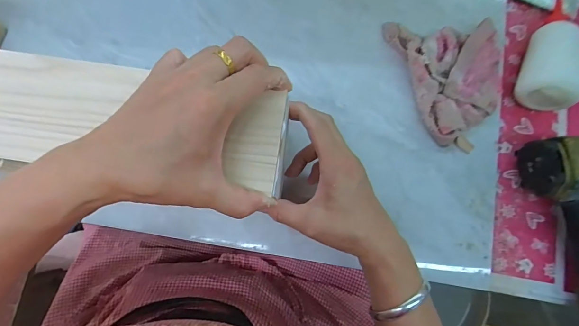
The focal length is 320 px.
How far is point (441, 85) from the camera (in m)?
0.374
